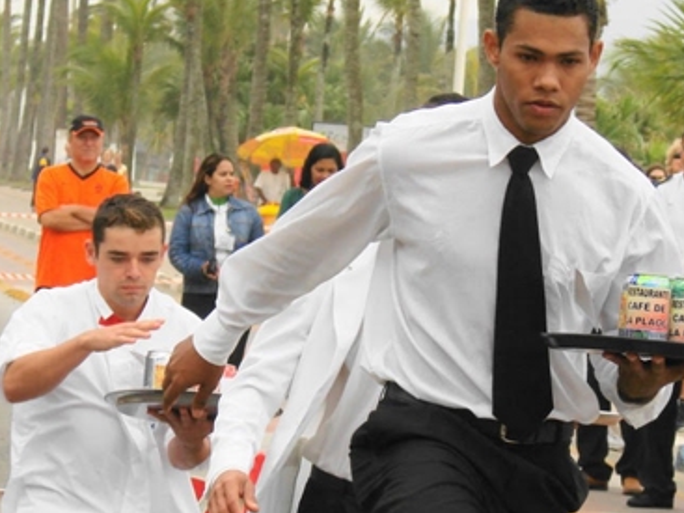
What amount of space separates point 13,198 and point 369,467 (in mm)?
64178

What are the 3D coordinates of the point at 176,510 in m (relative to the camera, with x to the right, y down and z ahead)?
(-0.48, 0.73, 5.97)

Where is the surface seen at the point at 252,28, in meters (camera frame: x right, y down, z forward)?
(-2.51, -6.39, 58.26)

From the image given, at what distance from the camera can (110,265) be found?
6182mm

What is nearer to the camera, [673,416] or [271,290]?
[271,290]

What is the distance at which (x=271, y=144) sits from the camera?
3388 centimetres

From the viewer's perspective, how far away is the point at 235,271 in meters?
4.72

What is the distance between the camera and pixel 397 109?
62798 mm

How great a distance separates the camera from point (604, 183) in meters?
4.45

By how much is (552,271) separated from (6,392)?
214 centimetres

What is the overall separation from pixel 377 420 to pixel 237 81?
200ft

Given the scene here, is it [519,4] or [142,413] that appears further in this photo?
[142,413]

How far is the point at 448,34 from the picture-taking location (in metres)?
58.4

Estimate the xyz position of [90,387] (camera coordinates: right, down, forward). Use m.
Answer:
(-0.73, 0.38, 6.01)

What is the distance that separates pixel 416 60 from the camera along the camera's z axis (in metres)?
42.8

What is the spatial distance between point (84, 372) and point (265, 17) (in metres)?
38.2

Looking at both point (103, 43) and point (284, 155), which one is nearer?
point (284, 155)

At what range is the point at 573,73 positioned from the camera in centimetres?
434

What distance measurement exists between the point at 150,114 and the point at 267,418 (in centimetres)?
6742

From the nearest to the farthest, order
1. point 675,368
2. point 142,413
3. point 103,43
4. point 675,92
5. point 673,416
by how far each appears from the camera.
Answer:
1. point 675,368
2. point 142,413
3. point 673,416
4. point 675,92
5. point 103,43

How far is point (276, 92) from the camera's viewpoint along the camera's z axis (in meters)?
66.7

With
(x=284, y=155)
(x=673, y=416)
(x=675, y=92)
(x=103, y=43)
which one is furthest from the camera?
(x=103, y=43)

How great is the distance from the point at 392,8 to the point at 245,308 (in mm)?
59784
